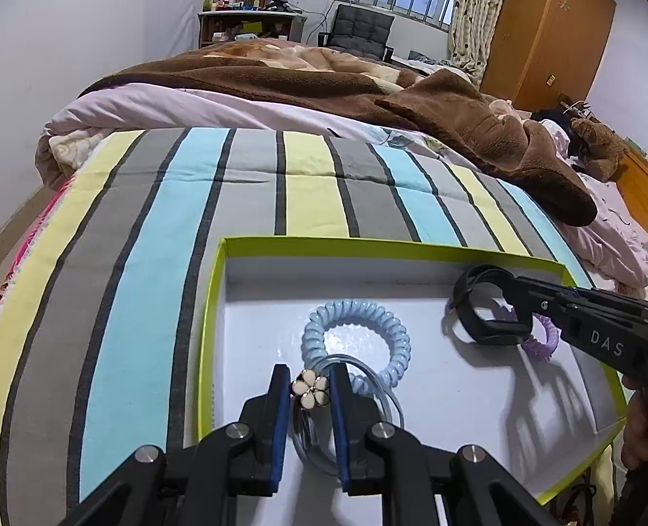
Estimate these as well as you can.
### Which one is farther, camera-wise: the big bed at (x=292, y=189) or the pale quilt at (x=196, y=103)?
The pale quilt, by depth.

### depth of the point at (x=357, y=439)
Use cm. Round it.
Roughly 7 centimetres.

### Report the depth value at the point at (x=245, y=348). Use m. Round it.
Depth: 0.14 metres.

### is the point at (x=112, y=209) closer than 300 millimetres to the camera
yes

